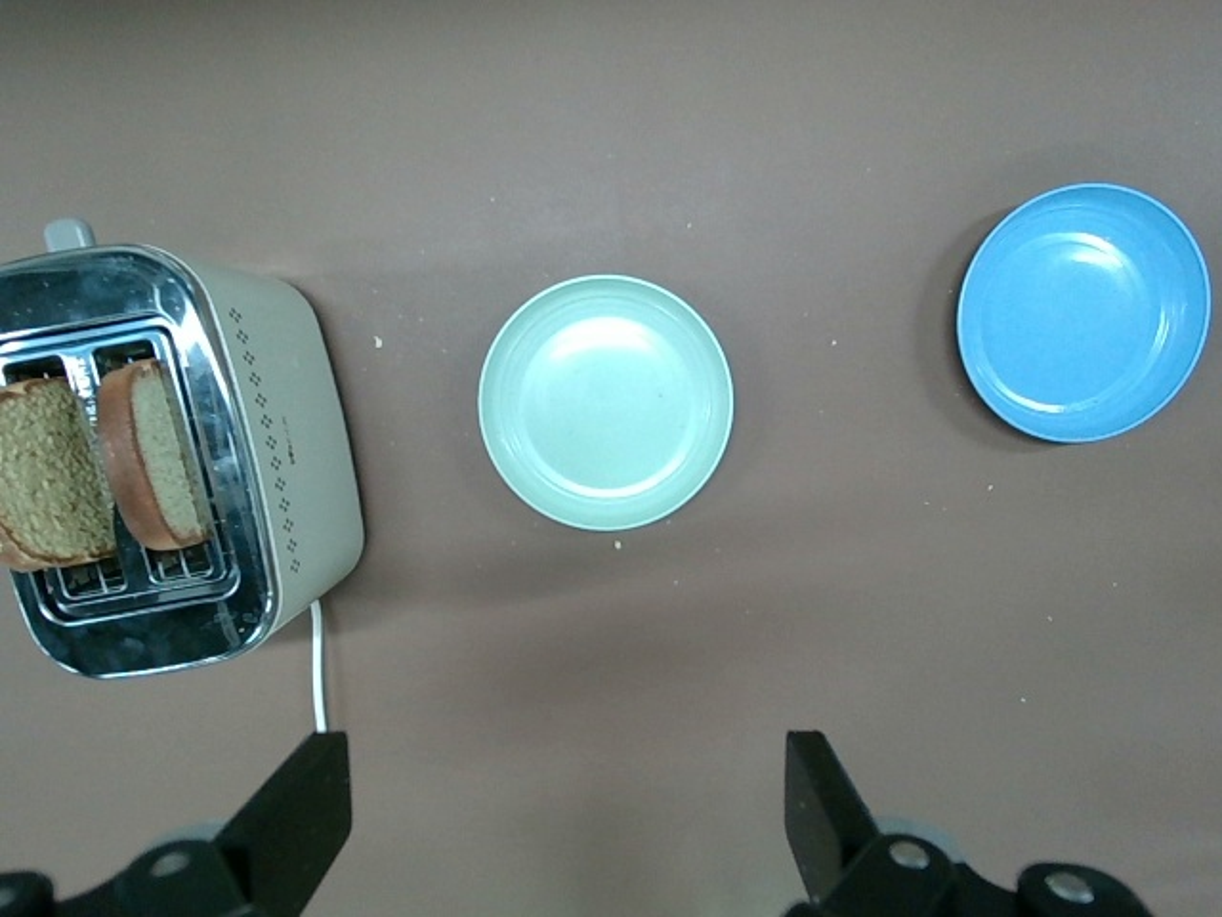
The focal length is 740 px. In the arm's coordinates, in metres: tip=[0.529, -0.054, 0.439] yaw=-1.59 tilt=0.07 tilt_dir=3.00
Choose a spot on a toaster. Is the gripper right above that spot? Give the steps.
Toaster: at (86, 306)
Spot straight below the gripper: (609, 455)
Error right in the picture ≈ -0.286 m
Error up in the picture ≈ 0.116 m
Picture right, in the arm's axes = (cos(yaw), sin(yaw)) = (cos(-1.59), sin(-1.59)) = (-0.019, -1.000)
Picture up, in the arm's axes = (-sin(yaw), cos(yaw)) = (1.000, -0.019)
Move = error right * picture right + error up * picture up = -0.286 * (-0.019, -1.000) + 0.116 * (1.000, -0.019) = (0.121, 0.284) m
New position = tip + move = (0.529, -0.054) + (0.121, 0.284) = (0.650, 0.230) m
Length of the move = sqrt(0.121^2 + 0.284^2) = 0.309 m
Lined up (within 0.02 m)? 0.309 >= 0.02, so no
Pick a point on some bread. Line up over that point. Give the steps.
Bread: at (58, 520)
Spot straight below the gripper: (609, 455)
Error right in the picture ≈ -0.309 m
Error up in the picture ≈ -0.004 m
Picture right, in the arm's axes = (cos(yaw), sin(yaw)) = (cos(-1.59), sin(-1.59)) = (-0.019, -1.000)
Picture up, in the arm's axes = (-sin(yaw), cos(yaw)) = (1.000, -0.019)
Move = error right * picture right + error up * picture up = -0.309 * (-0.019, -1.000) + (-0.004) * (1.000, -0.019) = (0.002, 0.309) m
New position = tip + move = (0.529, -0.054) + (0.002, 0.309) = (0.531, 0.255) m
Length of the move = sqrt(0.002^2 + 0.309^2) = 0.309 m
Lined up before the move (within 0.02 m)? 0.309 >= 0.02, so no
